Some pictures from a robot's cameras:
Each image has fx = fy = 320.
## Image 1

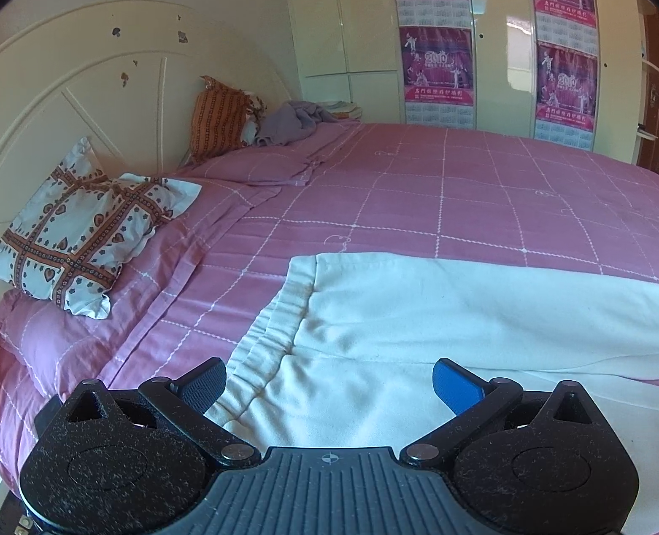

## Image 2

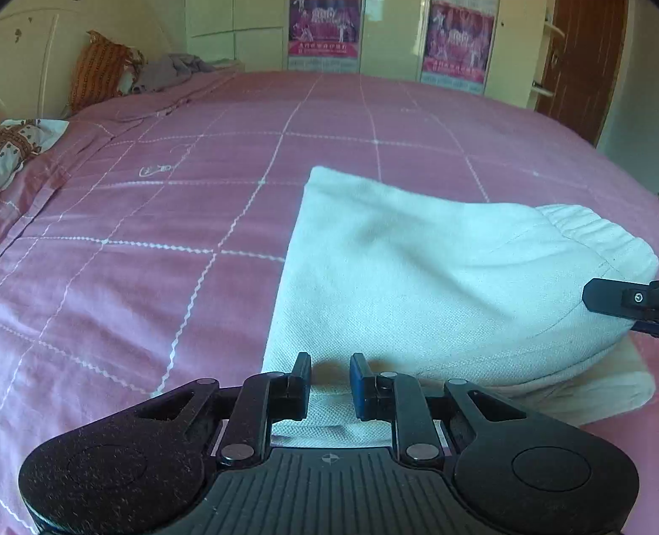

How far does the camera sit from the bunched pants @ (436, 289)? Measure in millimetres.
It's roughly 184 millimeters from the lens.
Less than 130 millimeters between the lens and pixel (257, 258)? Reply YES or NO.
NO
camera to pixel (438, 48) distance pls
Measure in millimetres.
Maybe 1405 millimeters.
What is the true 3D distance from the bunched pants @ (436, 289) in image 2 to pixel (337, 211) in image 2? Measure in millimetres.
Somewhere around 96 millimeters.
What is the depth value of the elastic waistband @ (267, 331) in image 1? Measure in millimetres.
Roughly 379 millimeters.
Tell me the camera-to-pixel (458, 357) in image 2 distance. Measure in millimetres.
The camera is 156 millimeters from pixel (458, 357) in image 2.
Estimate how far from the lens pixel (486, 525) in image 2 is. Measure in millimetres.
36 millimeters, roughly.
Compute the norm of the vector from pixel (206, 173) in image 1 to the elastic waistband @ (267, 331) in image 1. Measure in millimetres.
I get 592 millimeters.
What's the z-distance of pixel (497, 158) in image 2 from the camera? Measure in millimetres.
The depth is 490 millimeters.
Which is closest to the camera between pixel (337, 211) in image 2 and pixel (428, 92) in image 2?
The nearer one is pixel (337, 211) in image 2.
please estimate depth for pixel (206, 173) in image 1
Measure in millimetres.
About 792 millimeters from the camera.
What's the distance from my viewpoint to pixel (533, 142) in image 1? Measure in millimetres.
It's 964 millimeters away.
